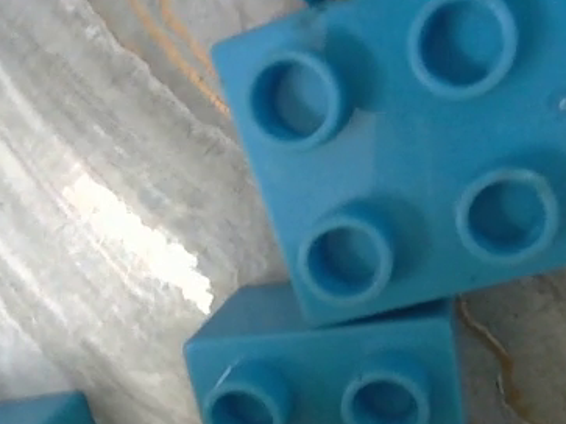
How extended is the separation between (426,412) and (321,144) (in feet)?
0.10

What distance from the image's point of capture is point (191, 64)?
8.4 cm

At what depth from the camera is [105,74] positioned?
0.09 metres

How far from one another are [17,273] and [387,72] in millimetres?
68

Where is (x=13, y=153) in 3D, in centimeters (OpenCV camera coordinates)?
(-3.8, -0.8, 9.4)

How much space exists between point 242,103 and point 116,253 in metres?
0.04

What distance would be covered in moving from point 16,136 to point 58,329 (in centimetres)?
3.0

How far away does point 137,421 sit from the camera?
99 millimetres

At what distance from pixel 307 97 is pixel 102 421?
0.225ft

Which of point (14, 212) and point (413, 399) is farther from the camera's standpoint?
point (14, 212)

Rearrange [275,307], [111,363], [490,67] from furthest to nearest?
[111,363] → [275,307] → [490,67]

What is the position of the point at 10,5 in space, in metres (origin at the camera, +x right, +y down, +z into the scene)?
(-0.036, -0.027, 0.089)

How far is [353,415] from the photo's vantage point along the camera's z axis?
6.3cm

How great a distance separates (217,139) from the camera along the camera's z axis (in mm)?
85

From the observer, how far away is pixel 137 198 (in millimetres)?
90

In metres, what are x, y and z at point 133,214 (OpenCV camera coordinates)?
(-0.021, 0.001, 0.091)

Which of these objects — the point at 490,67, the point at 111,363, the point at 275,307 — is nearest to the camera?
the point at 490,67

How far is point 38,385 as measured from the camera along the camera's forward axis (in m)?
0.10

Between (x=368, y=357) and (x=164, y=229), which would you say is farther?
(x=164, y=229)

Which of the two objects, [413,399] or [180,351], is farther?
[180,351]

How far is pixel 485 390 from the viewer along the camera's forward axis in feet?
0.27

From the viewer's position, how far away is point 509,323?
0.08m
